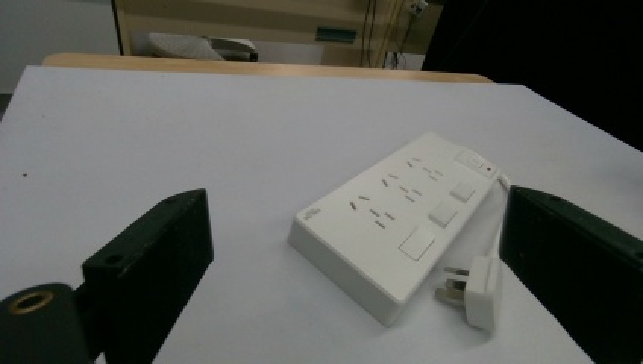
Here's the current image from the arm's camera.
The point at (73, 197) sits 21.9 centimetres from the camera.
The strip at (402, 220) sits 23.3 centimetres from the camera.
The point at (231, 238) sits 22.0 centimetres from the camera.
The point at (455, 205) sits 26.0 centimetres from the camera.
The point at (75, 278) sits 17.8 centimetres from the camera.
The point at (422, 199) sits 25.8 centimetres from the camera.
